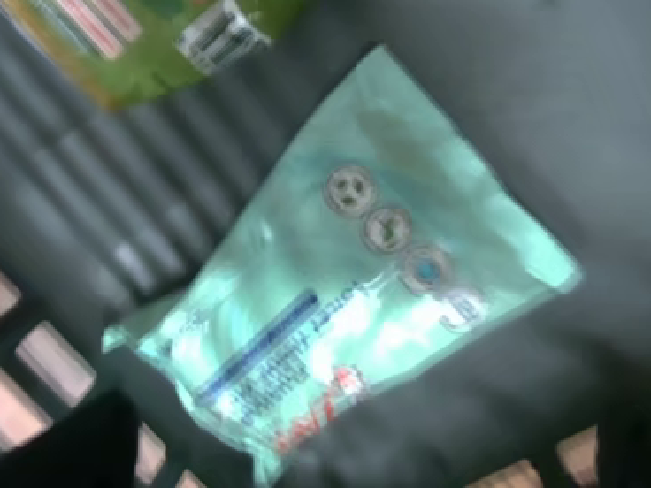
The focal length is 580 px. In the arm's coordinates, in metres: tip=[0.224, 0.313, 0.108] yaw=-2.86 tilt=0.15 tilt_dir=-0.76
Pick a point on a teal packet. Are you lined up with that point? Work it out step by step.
Teal packet: at (381, 257)
Going straight down, the gripper lands at: (374, 261)
Error right in the image ≈ 0.002 m
Error up in the image ≈ 0.002 m
Image right, in the arm's axes = (cos(yaw), sin(yaw)) = (cos(-2.86), sin(-2.86)) = (-0.961, -0.278)
Image up, in the arm's axes = (-sin(yaw), cos(yaw)) = (0.278, -0.961)
Move = error right × image right + error up × image up = 0.002 × (-0.961, -0.278) + 0.002 × (0.278, -0.961) = (-0.001, -0.002) m
Goal = tip + move = (0.224, 0.313) + (-0.001, -0.002) = (0.223, 0.311) m
Distance to move = √((-0.001)² + (-0.002)²) = 0.002 m
Lined up (within 0.02 m)? 0.002 < 0.02, so yes
